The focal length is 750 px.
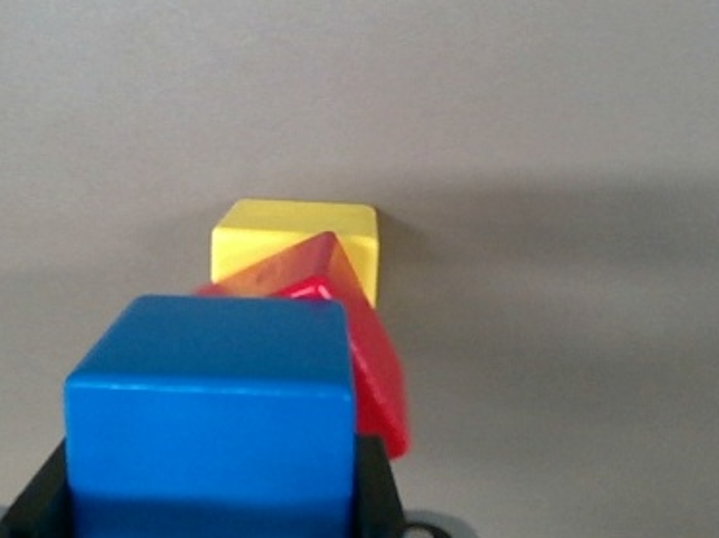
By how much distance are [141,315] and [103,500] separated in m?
0.04

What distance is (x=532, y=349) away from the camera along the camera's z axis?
0.920ft

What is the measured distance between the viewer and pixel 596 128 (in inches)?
10.14

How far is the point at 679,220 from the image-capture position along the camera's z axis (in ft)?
0.88

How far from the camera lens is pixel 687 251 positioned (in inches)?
10.63

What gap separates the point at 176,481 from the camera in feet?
0.44

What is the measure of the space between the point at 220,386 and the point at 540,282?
0.553 ft

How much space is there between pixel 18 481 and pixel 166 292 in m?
0.10

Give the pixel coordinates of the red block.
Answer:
[359,340]

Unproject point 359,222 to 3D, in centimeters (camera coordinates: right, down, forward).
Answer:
(0.0, -1.5, 23.9)

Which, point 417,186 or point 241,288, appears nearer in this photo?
point 241,288

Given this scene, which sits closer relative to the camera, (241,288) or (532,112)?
(241,288)

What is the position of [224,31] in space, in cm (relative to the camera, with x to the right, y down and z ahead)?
(-4.6, -8.1, 24.7)

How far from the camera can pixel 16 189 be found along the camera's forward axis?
26.2cm

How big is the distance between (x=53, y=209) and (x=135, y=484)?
0.16m

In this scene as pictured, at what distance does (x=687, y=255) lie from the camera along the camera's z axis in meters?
0.27

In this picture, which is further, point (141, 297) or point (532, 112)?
point (532, 112)

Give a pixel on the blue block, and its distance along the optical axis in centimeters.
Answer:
(211, 461), 13.3 centimeters

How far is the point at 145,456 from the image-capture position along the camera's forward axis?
0.432ft
